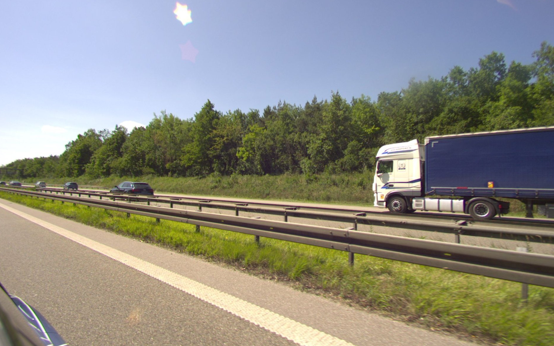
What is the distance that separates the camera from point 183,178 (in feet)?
185

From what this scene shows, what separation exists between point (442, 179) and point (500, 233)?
1052 cm

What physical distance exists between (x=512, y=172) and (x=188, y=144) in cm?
5773

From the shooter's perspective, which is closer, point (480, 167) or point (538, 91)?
point (480, 167)

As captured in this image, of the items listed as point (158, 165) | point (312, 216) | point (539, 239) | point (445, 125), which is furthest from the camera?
point (158, 165)

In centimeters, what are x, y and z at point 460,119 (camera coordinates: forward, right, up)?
(3056, 1879, 531)

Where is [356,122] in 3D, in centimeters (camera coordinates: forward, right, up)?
(3923, 1053, 654)

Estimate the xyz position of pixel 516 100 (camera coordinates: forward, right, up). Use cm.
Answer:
(2534, 2025, 600)

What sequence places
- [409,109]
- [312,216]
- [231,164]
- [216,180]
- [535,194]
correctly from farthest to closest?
[231,164] → [216,180] → [409,109] → [535,194] → [312,216]

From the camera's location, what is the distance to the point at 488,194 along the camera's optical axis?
44.4 feet

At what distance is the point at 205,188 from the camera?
4409cm

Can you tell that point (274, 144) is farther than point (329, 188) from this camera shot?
Yes

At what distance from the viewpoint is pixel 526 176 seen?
41.8 feet

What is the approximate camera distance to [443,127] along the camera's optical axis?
3356cm

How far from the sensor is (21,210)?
45.6 feet

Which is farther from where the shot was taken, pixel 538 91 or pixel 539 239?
pixel 538 91

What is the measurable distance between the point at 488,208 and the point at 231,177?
3780 cm

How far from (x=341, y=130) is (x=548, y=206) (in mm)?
25902

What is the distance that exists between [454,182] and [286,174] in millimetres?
25473

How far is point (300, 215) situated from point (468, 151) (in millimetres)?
10654

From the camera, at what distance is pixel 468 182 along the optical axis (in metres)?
14.5

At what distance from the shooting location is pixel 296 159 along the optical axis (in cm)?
4139

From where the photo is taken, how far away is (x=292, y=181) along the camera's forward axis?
35.0 m
